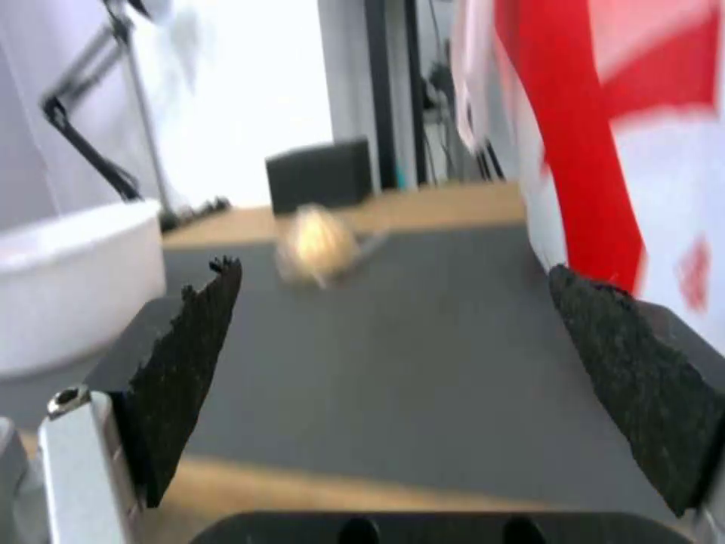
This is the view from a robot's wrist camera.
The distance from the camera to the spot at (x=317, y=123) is 34 in.
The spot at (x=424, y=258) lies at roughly 19 in from the camera.
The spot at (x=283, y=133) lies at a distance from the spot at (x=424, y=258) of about 22 in.
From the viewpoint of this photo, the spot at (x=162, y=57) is 37 in away.
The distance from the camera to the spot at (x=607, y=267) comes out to 8 in.
